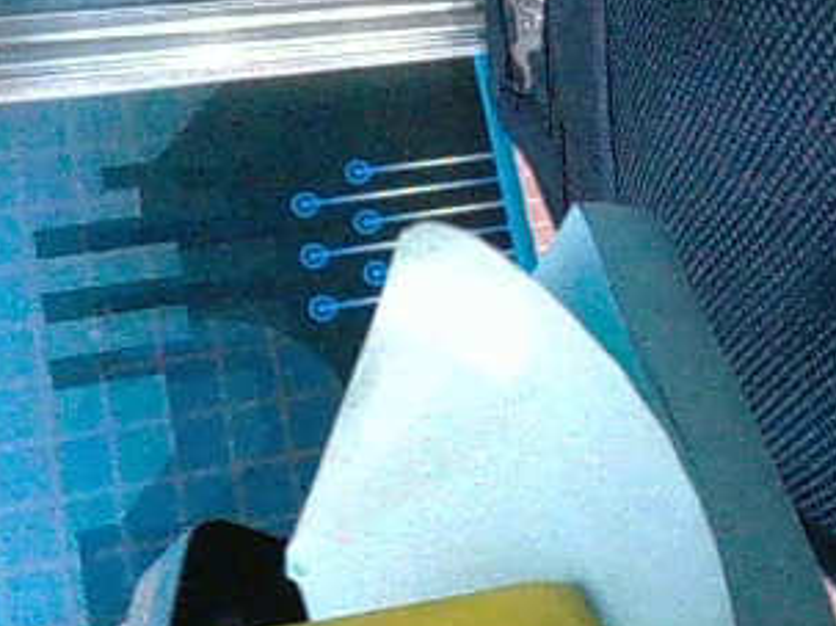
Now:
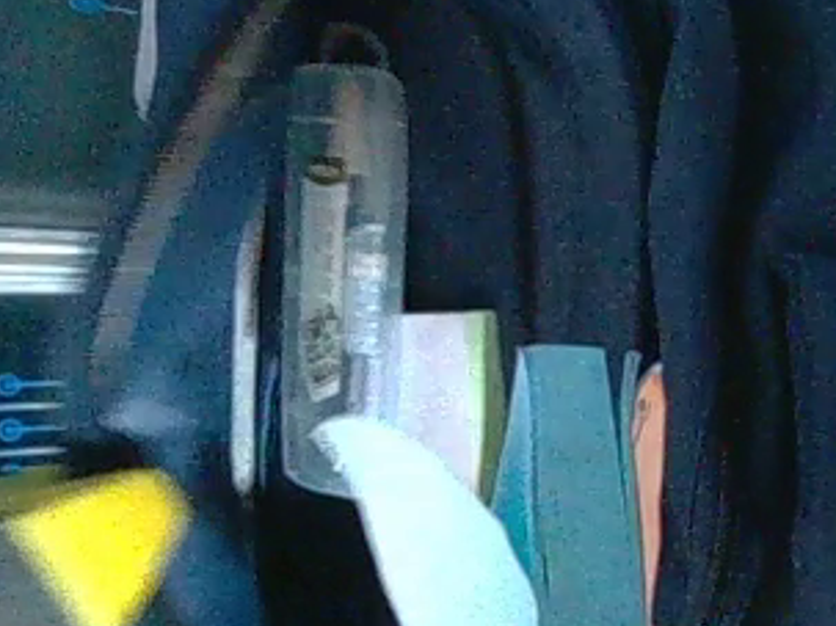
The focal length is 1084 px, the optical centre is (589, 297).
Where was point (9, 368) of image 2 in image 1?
[357, 153]
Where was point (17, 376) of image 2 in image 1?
[366, 161]
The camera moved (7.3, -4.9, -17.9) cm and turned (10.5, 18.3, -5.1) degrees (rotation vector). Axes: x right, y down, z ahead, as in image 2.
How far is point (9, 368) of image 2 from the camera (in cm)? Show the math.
Same point in image 1: (357, 153)
Lens distortion: small
With the camera's turn undone = (357, 153) rotated by (-10.5, -18.3, 5.1) degrees = (-35, 309)
Shift in y = 309 - 368 = -59 px
Pixels from centre = 309 - 297 = 12 px
Depth = (focal length × move down - pixels from centre × move ahead) / shift = (1084 × (-4.9) - 12 × (-17.9)) / (-59) = (-5311.6 - (-214.8)) / (-59) = -5096.8 / (-59) = 86.4 cm
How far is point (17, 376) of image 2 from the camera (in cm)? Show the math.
Same point in image 1: (366, 161)
Lens distortion: small
With the camera's turn undone = (366, 161) rotated by (-10.5, -18.3, 5.1) degrees = (-25, 319)
Shift in y = 319 - 376 = -57 px
Pixels from centre = 319 - 297 = 22 px
Depth = (focal length × move down - pixels from centre × move ahead) / shift = (1084 × (-4.9) - 22 × (-17.9)) / (-57) = (-5311.6 - (-393.8)) / (-57) = -4917.8 / (-57) = 86.3 cm
